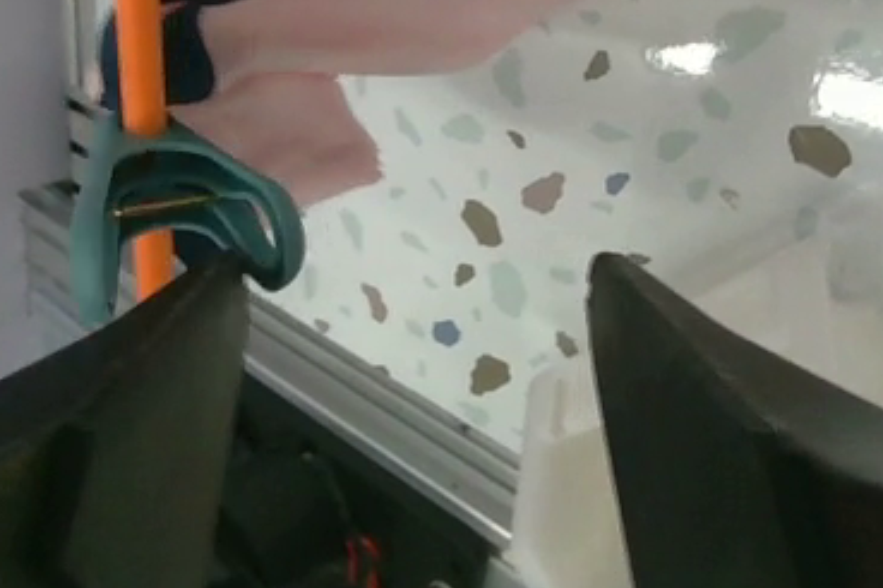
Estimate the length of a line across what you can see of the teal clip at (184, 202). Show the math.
Real size: about 3.3 cm
Edges: (73, 225), (275, 185)
Size in pixels = sqrt((275 - 73)^2 + (225 - 185)^2) = 206 px
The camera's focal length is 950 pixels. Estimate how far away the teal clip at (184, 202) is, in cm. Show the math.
Depth = focal length * real size / size in pixels = 950 * 3.3 / 206 = 15.2 cm
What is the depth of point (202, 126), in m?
0.166
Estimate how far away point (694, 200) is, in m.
0.310
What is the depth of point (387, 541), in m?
0.447
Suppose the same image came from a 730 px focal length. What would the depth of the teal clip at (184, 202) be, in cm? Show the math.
Depth = focal length * real size / size in pixels = 730 * 3.3 / 206 = 11.7 cm
